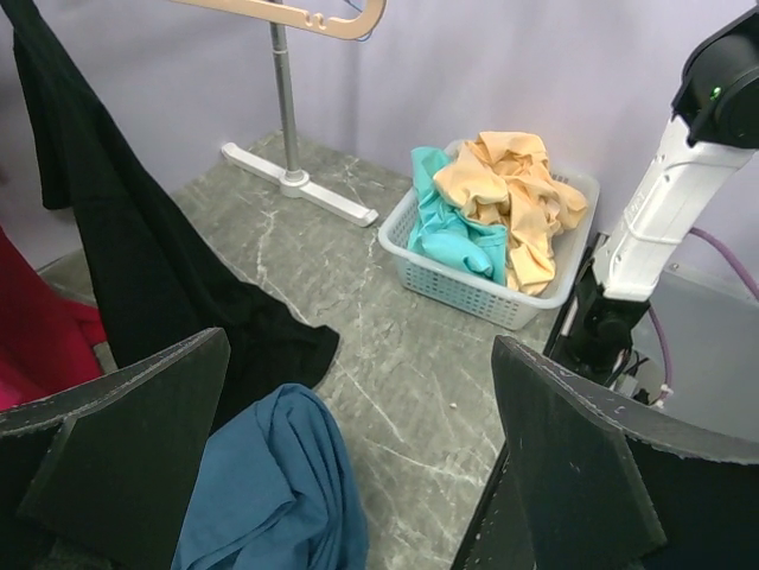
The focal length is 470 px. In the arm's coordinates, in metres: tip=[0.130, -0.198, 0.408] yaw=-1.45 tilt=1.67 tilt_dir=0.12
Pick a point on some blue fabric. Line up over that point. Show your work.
Blue fabric: pixel (275, 504)
Going straight down, the gripper lands: below the picture
Offset right in the picture ≈ -0.058 m
Offset up in the picture ≈ 0.038 m
Picture right, in the arm's axes = (cos(yaw), sin(yaw)) = (cos(-1.45), sin(-1.45)) = (0.121, -0.993)
Picture up, in the arm's axes = (-sin(yaw), cos(yaw)) = (0.993, 0.121)
Move = offset right * picture right + offset up * picture up = -0.058 * (0.121, -0.993) + 0.038 * (0.993, 0.121) = (0.031, 0.062) m
Goal = tip + move = (0.130, -0.198) + (0.031, 0.062) = (0.161, -0.136) m
Distance to move = sqrt(0.031^2 + 0.062^2) = 0.069 m
Lined up before the move (within 0.02 m)? 0.069 >= 0.02, so no
